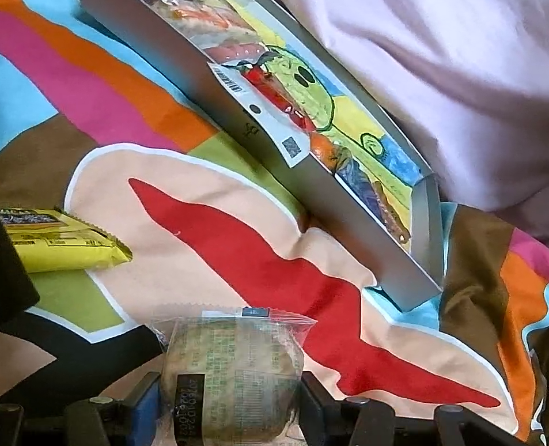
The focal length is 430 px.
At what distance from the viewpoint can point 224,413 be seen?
0.116 metres

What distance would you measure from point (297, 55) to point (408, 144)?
0.166m

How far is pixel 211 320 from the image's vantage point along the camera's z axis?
144 millimetres

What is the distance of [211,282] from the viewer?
216mm

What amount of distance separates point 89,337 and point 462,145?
48.8 centimetres

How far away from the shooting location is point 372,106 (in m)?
0.489

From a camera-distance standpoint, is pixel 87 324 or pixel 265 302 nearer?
pixel 87 324

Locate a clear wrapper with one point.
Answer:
(232, 389)

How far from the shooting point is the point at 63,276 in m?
0.178

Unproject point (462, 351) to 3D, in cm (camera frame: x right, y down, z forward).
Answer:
(13.9, 8.9, 28.3)

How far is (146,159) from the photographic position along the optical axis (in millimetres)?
231

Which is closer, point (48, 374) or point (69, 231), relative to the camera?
point (48, 374)

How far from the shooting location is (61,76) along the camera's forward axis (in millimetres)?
218

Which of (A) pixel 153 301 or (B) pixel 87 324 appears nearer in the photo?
(B) pixel 87 324

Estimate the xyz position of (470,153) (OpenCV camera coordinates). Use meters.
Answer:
(0.252, -0.094, 0.509)

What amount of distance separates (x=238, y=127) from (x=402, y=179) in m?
0.265

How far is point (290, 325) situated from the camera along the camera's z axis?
0.151 meters

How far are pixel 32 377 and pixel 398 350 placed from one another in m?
0.232
